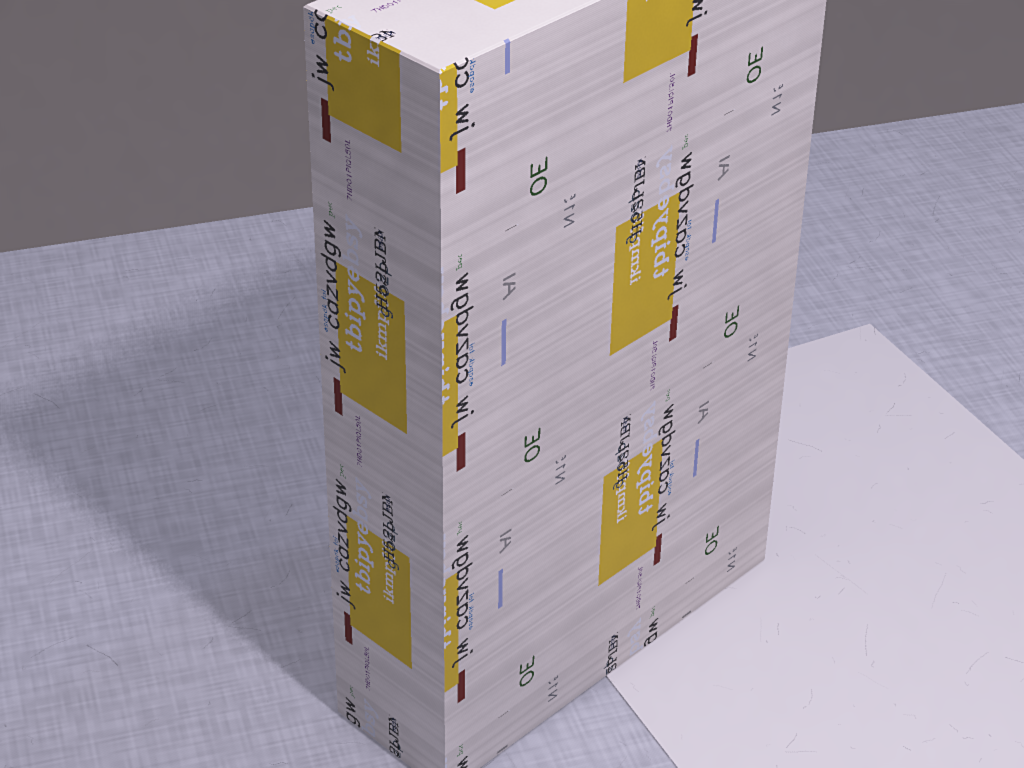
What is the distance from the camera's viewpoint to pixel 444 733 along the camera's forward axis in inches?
29.86

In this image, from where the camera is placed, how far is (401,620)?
74.7 centimetres

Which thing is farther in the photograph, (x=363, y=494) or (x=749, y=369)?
(x=749, y=369)

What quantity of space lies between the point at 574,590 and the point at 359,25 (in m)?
0.250

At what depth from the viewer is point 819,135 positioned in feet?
3.867

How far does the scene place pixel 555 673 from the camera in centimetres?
79.8

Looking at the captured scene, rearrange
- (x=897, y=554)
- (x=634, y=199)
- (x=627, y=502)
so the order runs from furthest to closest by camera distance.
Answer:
(x=897, y=554), (x=627, y=502), (x=634, y=199)

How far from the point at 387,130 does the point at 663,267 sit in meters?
0.139

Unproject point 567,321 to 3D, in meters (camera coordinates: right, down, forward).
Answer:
(0.018, -0.021, 0.703)

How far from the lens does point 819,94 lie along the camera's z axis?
302.4cm

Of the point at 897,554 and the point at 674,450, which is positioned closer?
the point at 674,450

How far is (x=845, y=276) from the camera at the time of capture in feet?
3.488

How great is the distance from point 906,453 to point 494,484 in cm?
29.5

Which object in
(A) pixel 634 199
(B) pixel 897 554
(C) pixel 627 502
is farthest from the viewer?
(B) pixel 897 554

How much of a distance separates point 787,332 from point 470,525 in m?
0.172

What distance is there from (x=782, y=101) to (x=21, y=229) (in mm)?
2094

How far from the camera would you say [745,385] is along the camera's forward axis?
80.9 cm

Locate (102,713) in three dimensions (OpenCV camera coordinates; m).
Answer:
(-0.157, 0.126, 0.810)

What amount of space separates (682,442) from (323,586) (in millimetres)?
172

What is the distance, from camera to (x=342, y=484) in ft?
2.415

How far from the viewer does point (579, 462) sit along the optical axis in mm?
746

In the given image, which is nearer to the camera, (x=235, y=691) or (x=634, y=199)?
(x=634, y=199)

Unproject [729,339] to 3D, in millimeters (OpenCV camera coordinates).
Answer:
(81, -17, 785)
